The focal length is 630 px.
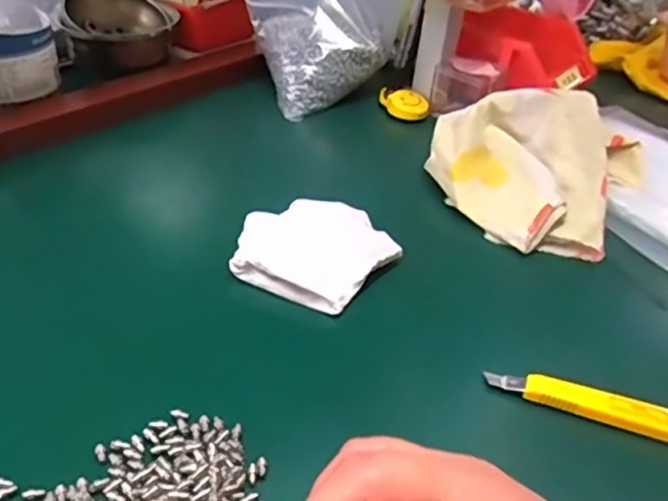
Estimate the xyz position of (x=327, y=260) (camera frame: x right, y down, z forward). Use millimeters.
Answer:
(-5, 7, 435)

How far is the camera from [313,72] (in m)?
0.649

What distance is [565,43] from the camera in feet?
2.361

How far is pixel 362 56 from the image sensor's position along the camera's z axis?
0.650m

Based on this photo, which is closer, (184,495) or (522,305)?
(184,495)

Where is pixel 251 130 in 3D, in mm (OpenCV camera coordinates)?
(-91, -132, 689)

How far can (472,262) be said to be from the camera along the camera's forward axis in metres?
0.509

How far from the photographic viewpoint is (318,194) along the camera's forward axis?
0.691 meters

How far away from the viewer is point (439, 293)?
0.540m

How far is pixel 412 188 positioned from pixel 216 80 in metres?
0.243

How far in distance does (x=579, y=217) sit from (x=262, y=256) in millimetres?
247

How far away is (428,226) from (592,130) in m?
0.163

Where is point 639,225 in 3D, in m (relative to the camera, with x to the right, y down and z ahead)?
(0.245, -0.020, 0.514)

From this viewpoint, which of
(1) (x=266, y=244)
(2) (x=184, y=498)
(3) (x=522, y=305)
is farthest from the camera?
(3) (x=522, y=305)

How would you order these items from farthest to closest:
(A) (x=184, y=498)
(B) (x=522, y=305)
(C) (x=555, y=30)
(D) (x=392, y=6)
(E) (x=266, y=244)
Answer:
(C) (x=555, y=30) > (D) (x=392, y=6) > (B) (x=522, y=305) > (E) (x=266, y=244) > (A) (x=184, y=498)

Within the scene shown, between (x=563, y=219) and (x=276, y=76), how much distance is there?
1.121 feet

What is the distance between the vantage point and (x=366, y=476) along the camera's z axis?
19.9 centimetres

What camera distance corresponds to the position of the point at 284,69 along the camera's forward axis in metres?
0.661

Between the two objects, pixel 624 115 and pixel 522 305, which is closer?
pixel 522 305

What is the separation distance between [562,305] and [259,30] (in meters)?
0.436

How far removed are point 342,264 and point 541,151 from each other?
21.4 cm

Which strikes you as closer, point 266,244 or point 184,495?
point 184,495

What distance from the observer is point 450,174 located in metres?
0.525
